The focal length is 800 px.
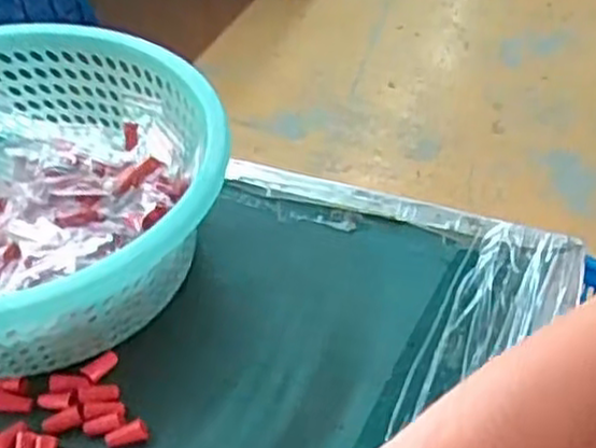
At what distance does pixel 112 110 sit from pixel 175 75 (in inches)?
3.23

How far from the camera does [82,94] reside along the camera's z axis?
62.6 cm

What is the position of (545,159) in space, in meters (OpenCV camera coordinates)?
(0.515, -0.130, 1.626)

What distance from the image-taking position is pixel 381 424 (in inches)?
18.17

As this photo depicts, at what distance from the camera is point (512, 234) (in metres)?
0.557

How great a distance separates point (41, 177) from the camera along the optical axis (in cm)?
57.8

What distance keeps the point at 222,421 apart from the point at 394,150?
1.440 meters

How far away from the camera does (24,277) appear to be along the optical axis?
472mm

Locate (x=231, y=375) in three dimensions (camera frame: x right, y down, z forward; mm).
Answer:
(-40, 96, 499)

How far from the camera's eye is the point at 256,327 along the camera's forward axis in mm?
523

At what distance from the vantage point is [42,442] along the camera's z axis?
1.539ft

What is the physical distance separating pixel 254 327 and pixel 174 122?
15.9cm

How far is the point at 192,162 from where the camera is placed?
1.815 feet

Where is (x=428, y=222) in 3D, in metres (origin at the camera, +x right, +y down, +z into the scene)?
(0.096, 0.000, 0.574)

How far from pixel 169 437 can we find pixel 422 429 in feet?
0.622

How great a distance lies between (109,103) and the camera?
2.042 feet

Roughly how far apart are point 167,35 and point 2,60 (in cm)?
213.7
